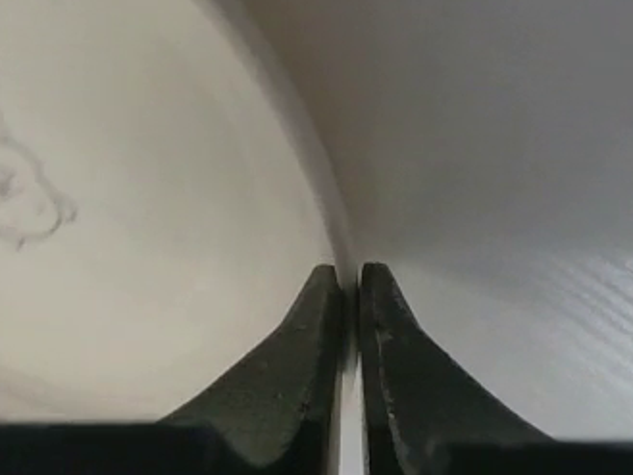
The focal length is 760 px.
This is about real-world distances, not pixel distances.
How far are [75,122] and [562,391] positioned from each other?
115 millimetres

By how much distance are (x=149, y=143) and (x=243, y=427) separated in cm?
9.5

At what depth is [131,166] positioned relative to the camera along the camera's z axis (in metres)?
0.164

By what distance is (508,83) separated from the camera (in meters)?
0.120

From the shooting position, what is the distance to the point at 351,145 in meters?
0.146

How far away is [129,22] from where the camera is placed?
144mm

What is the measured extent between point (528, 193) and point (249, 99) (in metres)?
0.055

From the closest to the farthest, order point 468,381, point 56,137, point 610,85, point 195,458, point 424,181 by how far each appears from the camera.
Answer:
point 195,458 < point 468,381 < point 610,85 < point 424,181 < point 56,137

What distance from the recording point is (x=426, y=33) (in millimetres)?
124

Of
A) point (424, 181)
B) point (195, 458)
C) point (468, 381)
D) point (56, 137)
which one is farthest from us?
point (56, 137)

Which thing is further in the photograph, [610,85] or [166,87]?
[166,87]

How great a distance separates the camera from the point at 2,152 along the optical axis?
0.177 meters

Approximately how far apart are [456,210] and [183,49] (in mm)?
60

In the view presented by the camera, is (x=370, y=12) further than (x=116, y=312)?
No

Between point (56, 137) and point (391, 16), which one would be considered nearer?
point (391, 16)

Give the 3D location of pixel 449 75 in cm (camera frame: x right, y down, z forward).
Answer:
(2.3, -2.8, 12.6)

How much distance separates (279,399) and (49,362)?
0.470ft

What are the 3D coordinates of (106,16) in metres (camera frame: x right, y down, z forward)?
(-0.040, -0.043, 0.145)

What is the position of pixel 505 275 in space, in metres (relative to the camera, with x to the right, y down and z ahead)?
(0.036, 0.007, 0.142)

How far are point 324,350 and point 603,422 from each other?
7.7 cm

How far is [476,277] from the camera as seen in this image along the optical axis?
0.146 meters

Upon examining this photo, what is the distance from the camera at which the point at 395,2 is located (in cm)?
12.4

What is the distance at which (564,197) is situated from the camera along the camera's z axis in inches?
4.96
